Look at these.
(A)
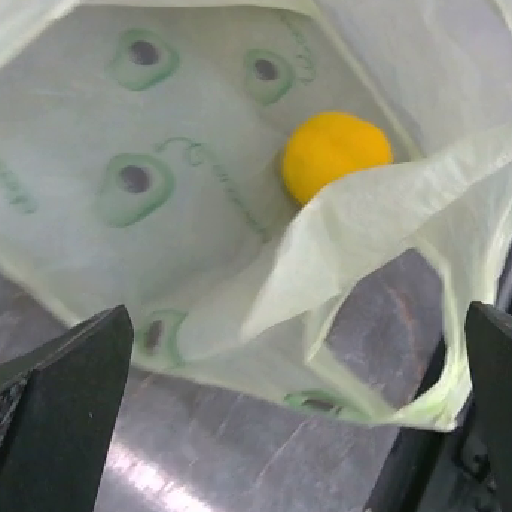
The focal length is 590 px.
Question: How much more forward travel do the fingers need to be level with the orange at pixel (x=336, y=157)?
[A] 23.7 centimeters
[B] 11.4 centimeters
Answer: [A]

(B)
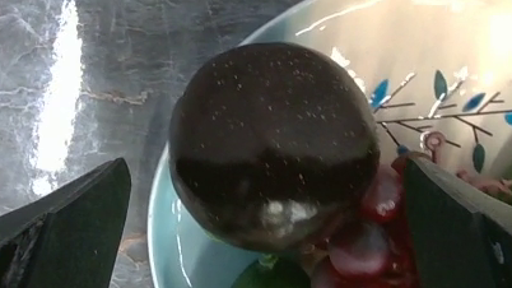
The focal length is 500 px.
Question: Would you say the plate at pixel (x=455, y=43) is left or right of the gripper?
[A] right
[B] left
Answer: [A]

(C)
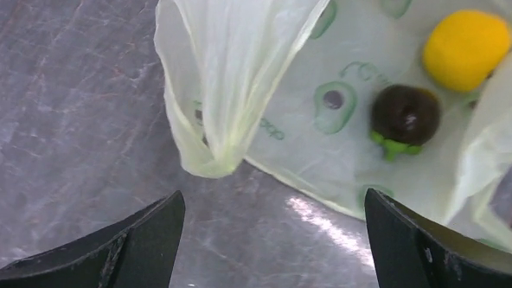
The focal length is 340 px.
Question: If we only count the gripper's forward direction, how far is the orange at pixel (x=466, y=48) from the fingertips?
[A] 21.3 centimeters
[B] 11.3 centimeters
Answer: [A]

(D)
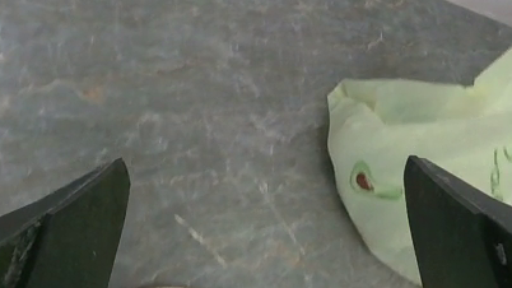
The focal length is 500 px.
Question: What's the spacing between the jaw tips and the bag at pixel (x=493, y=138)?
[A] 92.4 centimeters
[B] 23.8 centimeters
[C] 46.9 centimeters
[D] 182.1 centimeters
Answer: [B]

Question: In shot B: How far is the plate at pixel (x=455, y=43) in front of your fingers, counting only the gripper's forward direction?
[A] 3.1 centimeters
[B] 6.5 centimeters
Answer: [B]

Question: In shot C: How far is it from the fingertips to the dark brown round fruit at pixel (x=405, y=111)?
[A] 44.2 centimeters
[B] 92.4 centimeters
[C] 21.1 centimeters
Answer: [C]

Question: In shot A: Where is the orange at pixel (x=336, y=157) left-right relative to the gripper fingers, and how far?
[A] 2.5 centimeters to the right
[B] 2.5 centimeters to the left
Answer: [A]

